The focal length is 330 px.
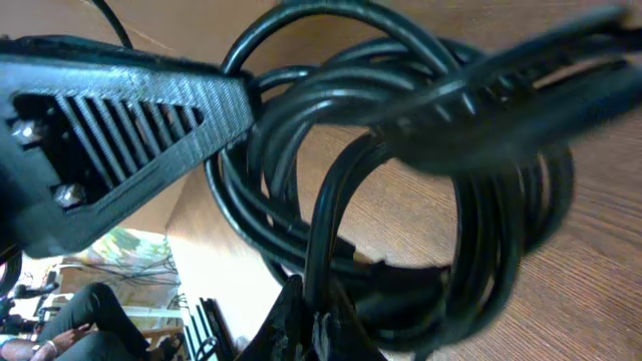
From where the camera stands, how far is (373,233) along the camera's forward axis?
326mm

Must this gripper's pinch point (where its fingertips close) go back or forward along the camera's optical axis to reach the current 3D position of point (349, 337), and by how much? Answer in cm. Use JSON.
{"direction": "back", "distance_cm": 3.3}

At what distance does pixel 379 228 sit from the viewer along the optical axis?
323mm

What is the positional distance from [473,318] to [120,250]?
2.566 metres

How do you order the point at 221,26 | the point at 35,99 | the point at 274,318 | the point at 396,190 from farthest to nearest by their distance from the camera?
the point at 221,26 → the point at 396,190 → the point at 35,99 → the point at 274,318

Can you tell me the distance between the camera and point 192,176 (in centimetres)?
77.3

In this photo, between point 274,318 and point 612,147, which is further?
point 612,147

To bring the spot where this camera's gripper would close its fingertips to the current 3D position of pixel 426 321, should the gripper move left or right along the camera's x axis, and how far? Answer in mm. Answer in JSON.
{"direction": "right", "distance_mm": 34}

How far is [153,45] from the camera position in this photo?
656mm

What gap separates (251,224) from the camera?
0.371 feet

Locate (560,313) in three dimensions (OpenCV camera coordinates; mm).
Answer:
(149, 83, 199)

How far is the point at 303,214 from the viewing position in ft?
1.370

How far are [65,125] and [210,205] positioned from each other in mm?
564

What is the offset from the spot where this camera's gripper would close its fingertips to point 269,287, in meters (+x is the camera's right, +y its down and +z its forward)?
(-0.063, 0.105, 0.327)

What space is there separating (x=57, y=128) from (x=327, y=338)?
9.7 cm

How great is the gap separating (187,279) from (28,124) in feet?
1.920

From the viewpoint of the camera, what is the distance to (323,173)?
41.4cm

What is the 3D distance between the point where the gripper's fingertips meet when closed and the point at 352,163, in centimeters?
4.1

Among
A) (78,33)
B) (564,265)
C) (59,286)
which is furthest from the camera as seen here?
(59,286)

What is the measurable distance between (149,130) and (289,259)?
6.0cm

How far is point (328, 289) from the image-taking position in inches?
3.27

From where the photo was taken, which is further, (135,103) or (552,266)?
(552,266)

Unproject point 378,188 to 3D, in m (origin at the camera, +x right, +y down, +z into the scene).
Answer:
(0.063, 0.009, 0.340)

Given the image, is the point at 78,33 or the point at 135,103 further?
the point at 78,33

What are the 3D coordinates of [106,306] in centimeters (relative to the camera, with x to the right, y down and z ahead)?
(-97.1, 58.4, 148.0)

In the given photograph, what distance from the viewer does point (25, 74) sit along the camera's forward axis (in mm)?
87

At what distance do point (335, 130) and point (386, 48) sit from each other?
0.330 metres
